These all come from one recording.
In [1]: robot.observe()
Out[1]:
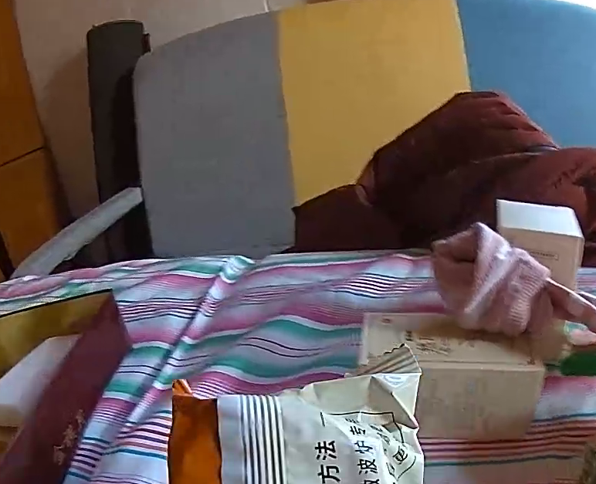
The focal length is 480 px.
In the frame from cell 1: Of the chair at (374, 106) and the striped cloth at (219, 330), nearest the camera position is the striped cloth.
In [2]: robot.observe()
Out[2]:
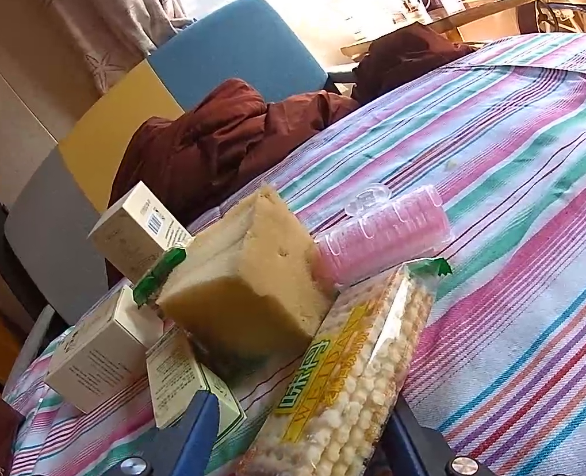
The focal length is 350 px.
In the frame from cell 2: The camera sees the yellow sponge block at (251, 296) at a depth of 138 millimetres.
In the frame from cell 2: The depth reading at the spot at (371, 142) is 322 millimetres.
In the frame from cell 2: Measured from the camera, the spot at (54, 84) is 981 millimetres away.
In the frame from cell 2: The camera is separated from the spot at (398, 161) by 265 millimetres.
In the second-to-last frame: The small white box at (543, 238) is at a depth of 252 millimetres.
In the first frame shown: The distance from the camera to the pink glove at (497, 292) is 221 millimetres.
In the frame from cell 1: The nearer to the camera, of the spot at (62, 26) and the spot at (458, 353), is the spot at (458, 353).
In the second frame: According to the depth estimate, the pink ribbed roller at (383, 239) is 158 millimetres from the camera.
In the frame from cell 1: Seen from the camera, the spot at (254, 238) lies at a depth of 1052 millimetres.
